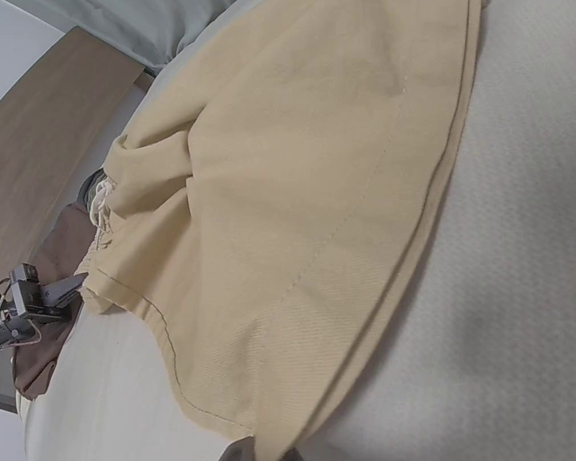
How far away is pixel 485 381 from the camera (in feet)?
0.185

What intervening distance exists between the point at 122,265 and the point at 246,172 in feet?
0.479

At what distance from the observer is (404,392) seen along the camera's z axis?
0.229 feet

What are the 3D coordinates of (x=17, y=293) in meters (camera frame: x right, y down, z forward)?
(-0.348, 0.066, 0.283)

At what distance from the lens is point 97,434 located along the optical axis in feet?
0.513

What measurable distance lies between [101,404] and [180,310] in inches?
4.03

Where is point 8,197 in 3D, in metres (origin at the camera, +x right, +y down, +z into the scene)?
(-0.890, -0.152, 0.722)

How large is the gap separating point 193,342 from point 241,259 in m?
0.060

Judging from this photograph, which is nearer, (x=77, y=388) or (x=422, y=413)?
(x=422, y=413)

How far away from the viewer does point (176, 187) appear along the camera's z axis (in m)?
0.253

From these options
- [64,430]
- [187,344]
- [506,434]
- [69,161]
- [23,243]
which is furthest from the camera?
[69,161]

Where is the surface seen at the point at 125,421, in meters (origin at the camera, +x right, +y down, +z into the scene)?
(-0.100, 0.115, 0.140)

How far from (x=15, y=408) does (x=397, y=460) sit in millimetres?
1087

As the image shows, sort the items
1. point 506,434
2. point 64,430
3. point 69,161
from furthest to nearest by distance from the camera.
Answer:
point 69,161 > point 64,430 > point 506,434

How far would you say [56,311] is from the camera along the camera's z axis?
0.322 metres

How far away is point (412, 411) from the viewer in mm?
64

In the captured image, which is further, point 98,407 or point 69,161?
point 69,161

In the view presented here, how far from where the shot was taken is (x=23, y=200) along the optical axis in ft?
2.482

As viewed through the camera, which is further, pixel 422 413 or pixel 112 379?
pixel 112 379

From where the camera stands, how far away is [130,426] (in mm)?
135

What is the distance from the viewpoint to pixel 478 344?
63 millimetres

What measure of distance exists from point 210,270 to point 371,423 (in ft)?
0.421

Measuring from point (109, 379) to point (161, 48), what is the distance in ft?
4.619
